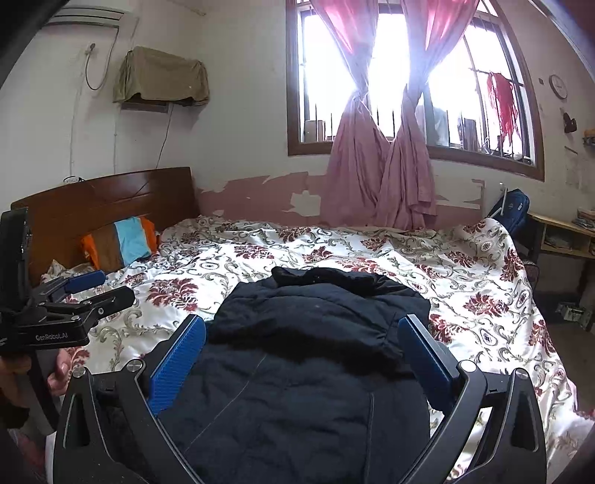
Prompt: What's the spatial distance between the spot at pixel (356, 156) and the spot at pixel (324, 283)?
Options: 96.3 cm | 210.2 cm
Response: 96.3 cm

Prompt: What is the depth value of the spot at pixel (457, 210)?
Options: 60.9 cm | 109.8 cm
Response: 109.8 cm

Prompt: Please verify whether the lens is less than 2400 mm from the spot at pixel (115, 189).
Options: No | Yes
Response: Yes

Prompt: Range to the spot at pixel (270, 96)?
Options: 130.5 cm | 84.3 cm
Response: 130.5 cm

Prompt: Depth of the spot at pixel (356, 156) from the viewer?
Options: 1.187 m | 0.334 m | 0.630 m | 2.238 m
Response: 1.187 m

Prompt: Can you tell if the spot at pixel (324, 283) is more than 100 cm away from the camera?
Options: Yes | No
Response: No

